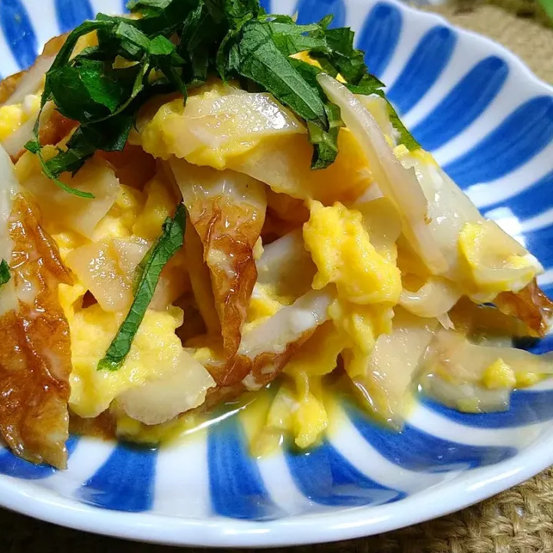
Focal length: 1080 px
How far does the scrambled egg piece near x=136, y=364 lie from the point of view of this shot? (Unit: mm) 192mm
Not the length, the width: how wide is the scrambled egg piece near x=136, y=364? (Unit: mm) 23mm
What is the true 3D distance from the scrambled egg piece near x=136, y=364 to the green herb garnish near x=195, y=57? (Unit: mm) 59mm
